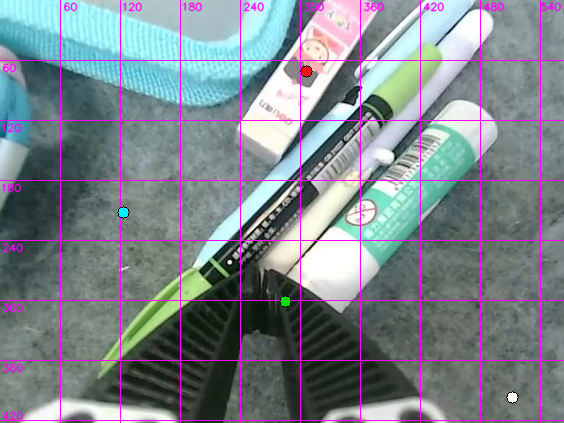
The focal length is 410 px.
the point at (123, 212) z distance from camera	13.1 centimeters
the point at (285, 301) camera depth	11.0 centimeters
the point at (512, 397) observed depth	13.6 centimeters
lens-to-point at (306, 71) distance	12.5 centimeters
